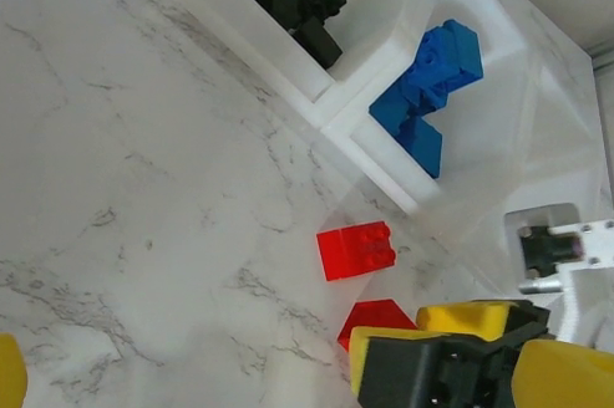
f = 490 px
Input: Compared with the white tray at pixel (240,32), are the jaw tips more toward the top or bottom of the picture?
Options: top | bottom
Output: bottom
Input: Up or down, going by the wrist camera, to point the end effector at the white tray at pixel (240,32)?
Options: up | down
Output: up
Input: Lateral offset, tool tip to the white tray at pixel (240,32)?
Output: Left 0.018 metres.
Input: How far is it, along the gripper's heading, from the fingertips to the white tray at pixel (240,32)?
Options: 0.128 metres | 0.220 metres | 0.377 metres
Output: 0.220 metres
